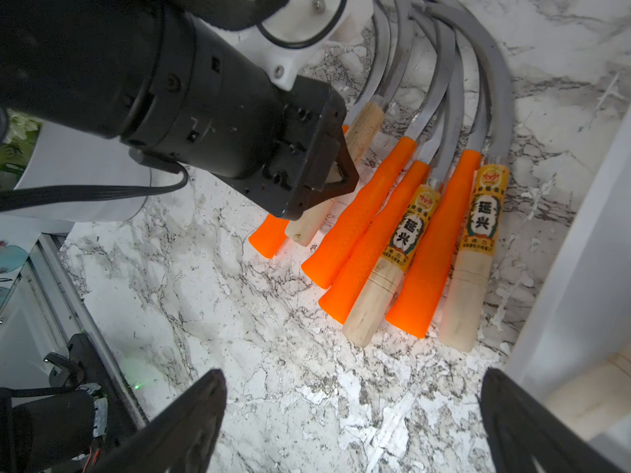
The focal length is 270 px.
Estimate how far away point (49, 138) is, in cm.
25.4
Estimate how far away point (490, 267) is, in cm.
18.7
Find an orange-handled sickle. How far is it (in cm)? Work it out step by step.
Location: (337, 301)
Edge pixels: (329, 314), (417, 160)
Apparent size = √((417 − 329)² + (314 − 160)²) = 177 px
True size ≈ 14.4 cm
Distance = focal length × true size / apparent size = 270 × 14.4 / 177 = 22.0 cm
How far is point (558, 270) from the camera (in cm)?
12.7
